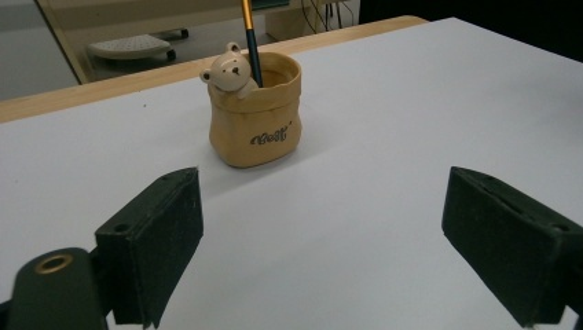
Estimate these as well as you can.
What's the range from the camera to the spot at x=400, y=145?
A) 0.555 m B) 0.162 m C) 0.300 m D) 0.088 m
C
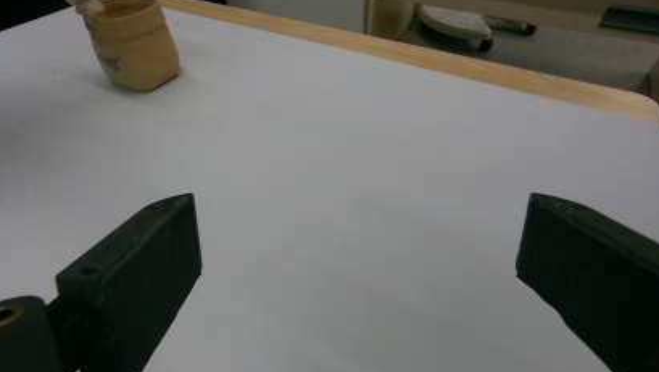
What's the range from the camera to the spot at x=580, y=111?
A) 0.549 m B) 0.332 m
B
